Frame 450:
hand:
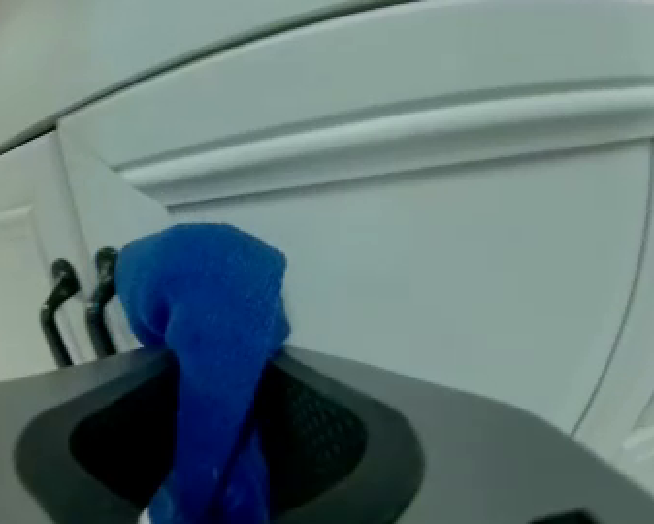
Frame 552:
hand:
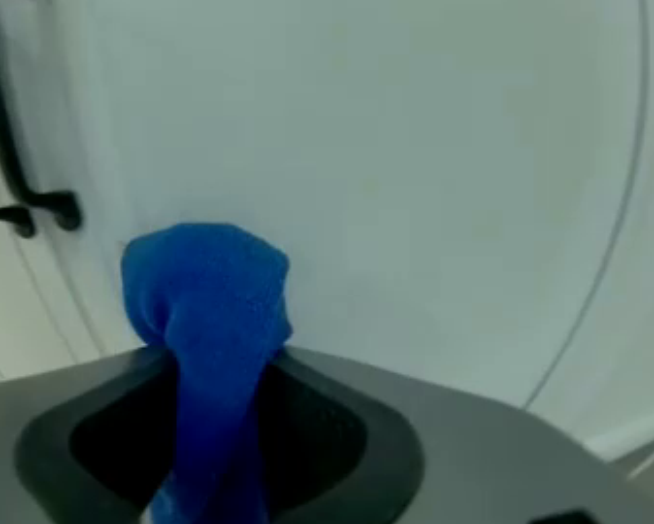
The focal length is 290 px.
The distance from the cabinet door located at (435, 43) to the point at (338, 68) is three centimetres.
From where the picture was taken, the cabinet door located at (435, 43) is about seven centimetres away.
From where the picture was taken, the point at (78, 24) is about five centimetres away.
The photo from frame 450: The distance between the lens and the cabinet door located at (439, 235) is ten centimetres.
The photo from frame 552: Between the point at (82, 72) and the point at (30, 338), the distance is twenty-two centimetres.
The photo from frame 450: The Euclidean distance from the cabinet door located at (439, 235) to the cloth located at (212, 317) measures eight centimetres.
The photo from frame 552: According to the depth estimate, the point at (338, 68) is seven centimetres from the camera.
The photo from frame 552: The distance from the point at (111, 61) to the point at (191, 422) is twelve centimetres.
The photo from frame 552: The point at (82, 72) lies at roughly six centimetres from the camera.
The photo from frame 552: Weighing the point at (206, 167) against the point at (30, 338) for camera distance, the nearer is the point at (206, 167).
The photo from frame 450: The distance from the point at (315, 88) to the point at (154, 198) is seven centimetres.
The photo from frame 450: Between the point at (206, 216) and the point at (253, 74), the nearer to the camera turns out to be the point at (253, 74).
